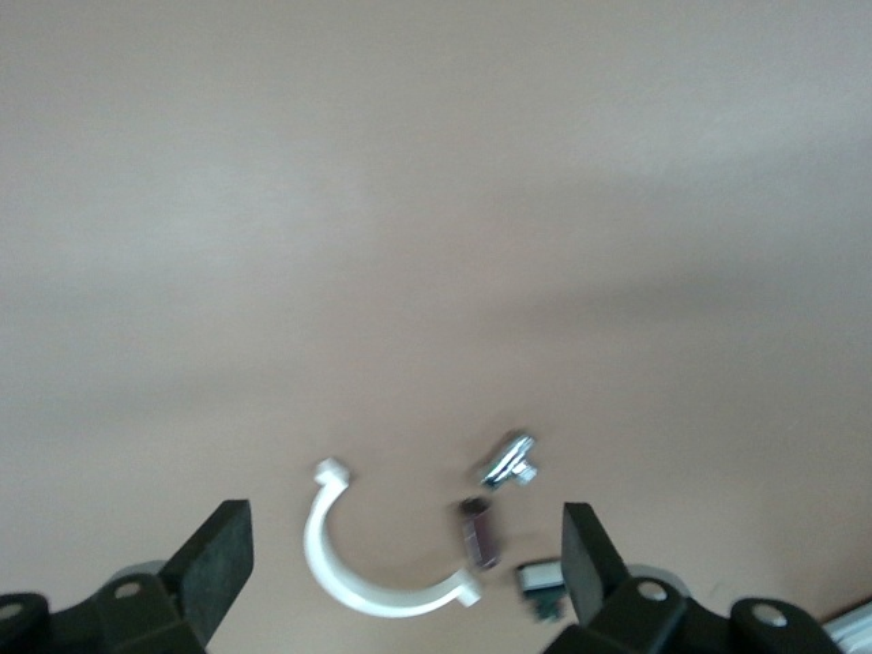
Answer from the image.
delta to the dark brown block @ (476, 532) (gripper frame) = right by 0.043 m, down by 0.149 m, forward by 0.310 m
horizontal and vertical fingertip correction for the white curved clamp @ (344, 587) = left by 0.083 m, down by 0.213 m
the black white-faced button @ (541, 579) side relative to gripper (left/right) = right
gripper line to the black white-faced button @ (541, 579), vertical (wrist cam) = down by 0.202 m
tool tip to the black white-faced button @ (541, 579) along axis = 0.320 m
